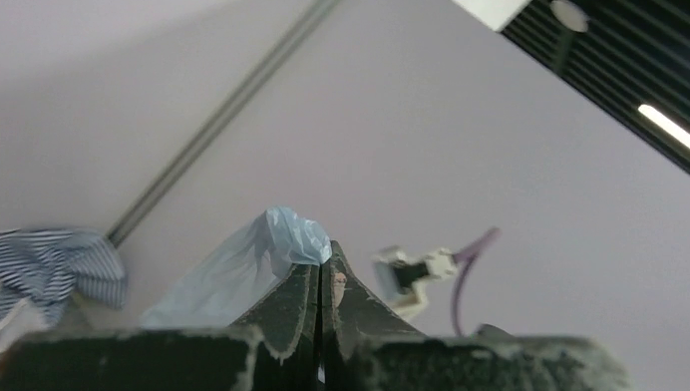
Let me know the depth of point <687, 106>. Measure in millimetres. 2618 mm
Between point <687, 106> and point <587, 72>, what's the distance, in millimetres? 613 mm
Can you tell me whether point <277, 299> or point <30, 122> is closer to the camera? point <277, 299>
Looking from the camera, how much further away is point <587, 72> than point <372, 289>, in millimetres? 2265 mm
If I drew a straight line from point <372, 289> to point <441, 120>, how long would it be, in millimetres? 305 mm
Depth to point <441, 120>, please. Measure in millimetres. 722 mm
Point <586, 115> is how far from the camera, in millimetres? 661 mm
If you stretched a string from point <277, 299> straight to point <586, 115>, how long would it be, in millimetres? 697 mm
